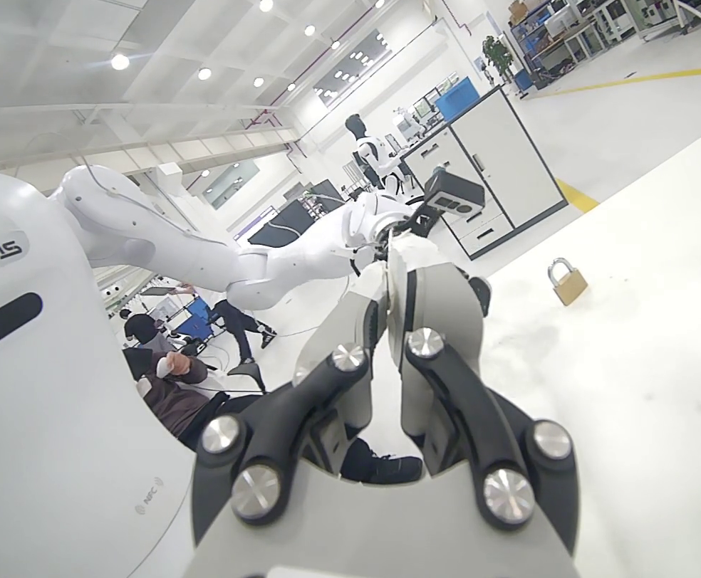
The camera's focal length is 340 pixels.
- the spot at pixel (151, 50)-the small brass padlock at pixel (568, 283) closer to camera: small brass padlock at pixel (568, 283)
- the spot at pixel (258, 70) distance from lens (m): 5.8
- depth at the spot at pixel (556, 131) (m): 3.4
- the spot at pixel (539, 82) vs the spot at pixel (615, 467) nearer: spot at pixel (615, 467)
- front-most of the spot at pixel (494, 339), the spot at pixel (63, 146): spot at pixel (494, 339)
